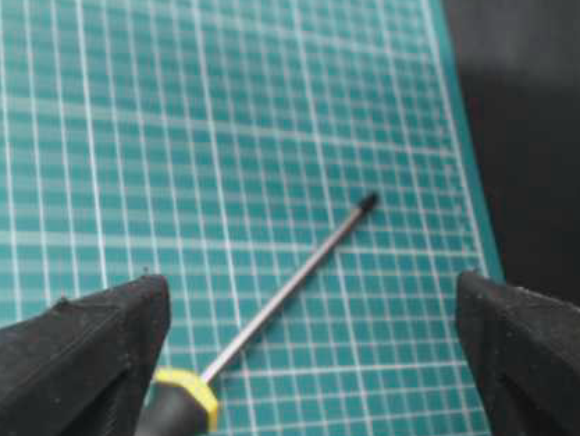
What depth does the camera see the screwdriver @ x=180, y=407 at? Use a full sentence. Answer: Relative to the camera, the screwdriver @ x=180, y=407 sits at a depth of 277 mm.
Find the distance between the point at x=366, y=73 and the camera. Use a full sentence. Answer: From the lens, the point at x=366, y=73 is about 402 mm away.
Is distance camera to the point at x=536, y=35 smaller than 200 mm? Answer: no
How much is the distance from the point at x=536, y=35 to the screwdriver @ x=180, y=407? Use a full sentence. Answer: In the real scene, the point at x=536, y=35 and the screwdriver @ x=180, y=407 are separated by 300 mm, point to point.
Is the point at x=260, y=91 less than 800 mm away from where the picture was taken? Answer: yes
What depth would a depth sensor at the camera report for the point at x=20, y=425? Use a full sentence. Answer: The estimated depth of the point at x=20, y=425 from the camera is 94 mm.
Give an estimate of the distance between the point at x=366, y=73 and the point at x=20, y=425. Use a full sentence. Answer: The estimated distance from the point at x=20, y=425 to the point at x=366, y=73 is 325 mm.
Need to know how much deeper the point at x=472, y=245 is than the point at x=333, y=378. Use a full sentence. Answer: The distance from the camera to the point at x=472, y=245 minus the distance to the point at x=333, y=378 comes out to 61 mm.
